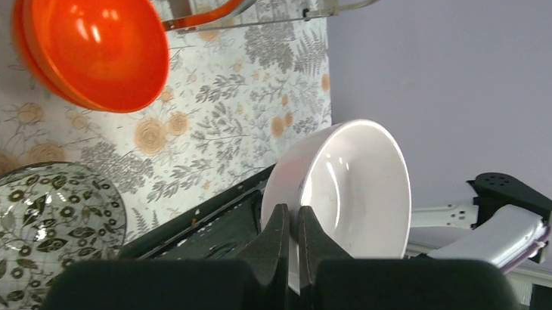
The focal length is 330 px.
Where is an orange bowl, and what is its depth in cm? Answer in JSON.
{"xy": [94, 32], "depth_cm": 26.2}
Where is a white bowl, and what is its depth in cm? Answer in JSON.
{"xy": [339, 174], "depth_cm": 20.8}
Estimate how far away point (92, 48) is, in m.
0.265
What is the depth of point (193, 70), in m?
0.419
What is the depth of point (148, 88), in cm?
29.0
